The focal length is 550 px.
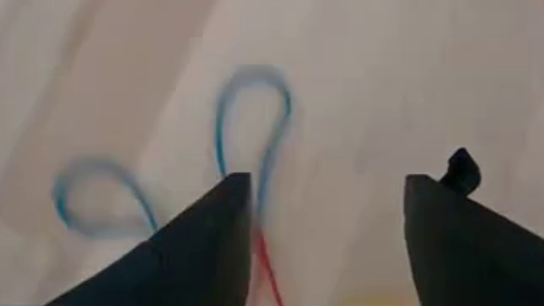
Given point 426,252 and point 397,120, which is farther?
point 397,120

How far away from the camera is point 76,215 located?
0.737 ft

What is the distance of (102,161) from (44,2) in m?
0.073

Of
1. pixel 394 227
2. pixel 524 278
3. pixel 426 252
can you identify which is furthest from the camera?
pixel 394 227

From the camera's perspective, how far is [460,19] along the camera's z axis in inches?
8.95

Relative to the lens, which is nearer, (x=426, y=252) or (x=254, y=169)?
(x=426, y=252)

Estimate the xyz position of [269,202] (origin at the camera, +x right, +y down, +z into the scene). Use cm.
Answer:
(-0.1, 1.9, 22.5)

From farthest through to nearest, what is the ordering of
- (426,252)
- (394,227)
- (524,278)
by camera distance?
(394,227) → (426,252) → (524,278)

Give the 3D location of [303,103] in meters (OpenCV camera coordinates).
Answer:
(0.013, -0.021, 0.226)

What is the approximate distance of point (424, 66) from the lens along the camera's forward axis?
0.744 feet

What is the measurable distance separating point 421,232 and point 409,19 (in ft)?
0.496

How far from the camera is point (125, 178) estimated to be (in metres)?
0.225

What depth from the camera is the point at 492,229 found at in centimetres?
8.1

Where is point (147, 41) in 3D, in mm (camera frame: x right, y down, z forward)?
(-53, -47, 227)

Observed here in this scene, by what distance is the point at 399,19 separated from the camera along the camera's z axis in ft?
0.746

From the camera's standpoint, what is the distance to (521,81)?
22.6 centimetres

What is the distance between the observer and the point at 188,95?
22.7 centimetres

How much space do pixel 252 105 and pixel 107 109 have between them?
61 mm

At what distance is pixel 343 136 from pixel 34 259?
0.444 feet

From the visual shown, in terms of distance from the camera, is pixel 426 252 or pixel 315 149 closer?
pixel 426 252

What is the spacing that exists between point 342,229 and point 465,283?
145mm

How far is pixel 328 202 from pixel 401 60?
2.60 inches

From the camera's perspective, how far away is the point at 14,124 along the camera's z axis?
0.742 ft
